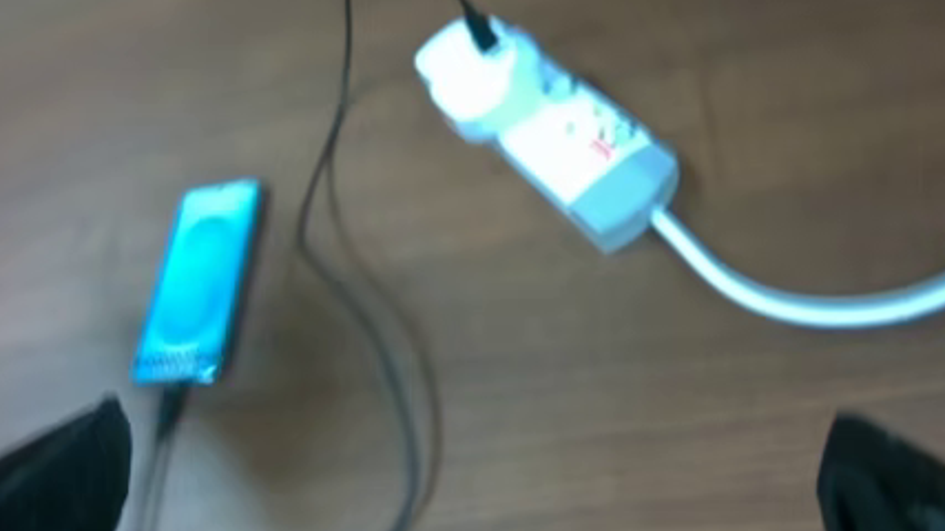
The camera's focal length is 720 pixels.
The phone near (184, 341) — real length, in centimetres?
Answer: 14.6
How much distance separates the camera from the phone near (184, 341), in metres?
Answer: 0.461
